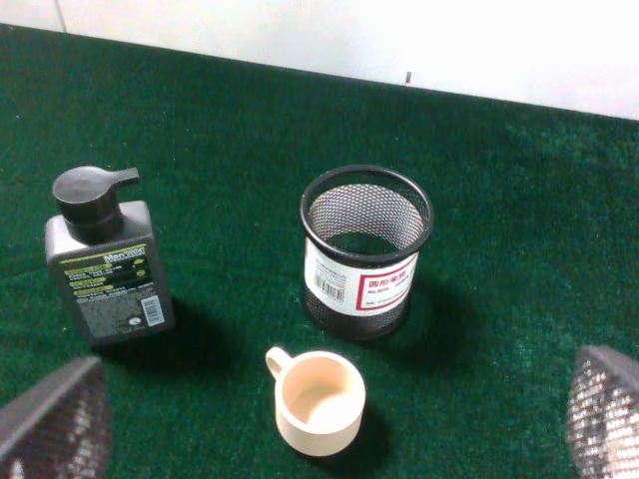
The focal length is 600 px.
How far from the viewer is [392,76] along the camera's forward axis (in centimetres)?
67.7

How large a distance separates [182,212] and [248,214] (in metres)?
0.058

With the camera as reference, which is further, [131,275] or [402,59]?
[402,59]

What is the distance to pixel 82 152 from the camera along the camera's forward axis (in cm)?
57.9

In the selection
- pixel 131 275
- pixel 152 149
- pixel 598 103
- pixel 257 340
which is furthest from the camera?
pixel 598 103

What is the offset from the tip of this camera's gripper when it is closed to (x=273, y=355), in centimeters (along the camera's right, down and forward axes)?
(-3.4, 4.4, 27.9)

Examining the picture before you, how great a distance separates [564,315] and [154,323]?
0.310 metres

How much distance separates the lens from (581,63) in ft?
2.035

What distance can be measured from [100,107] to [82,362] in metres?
0.573

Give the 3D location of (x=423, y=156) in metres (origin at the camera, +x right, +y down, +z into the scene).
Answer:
(0.105, -0.086, 0.594)

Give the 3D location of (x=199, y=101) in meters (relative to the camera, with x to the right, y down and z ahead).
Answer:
(-0.126, -0.151, 0.642)

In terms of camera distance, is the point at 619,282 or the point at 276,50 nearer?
the point at 619,282

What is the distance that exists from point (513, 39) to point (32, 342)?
524 mm

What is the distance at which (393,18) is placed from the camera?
0.631 m

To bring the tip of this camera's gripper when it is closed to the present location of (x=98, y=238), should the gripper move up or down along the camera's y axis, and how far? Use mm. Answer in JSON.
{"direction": "up", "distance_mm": 34}

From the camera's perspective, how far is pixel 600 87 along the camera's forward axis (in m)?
0.633

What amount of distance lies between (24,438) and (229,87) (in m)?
0.613

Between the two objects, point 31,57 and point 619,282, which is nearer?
point 619,282

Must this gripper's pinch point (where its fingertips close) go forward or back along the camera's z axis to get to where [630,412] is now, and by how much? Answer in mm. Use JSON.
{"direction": "back", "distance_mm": 18}

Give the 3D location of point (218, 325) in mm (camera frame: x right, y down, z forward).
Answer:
(-74, 62, 451)

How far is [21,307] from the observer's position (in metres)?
0.456

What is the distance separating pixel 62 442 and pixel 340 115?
56.8 centimetres

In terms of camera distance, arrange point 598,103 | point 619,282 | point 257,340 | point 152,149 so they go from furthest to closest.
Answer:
point 598,103
point 152,149
point 619,282
point 257,340

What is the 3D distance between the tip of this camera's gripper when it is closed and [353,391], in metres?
0.274

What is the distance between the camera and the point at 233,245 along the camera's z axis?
505 millimetres

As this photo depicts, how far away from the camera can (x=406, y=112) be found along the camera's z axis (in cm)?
64.4

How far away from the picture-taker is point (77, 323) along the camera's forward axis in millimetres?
410
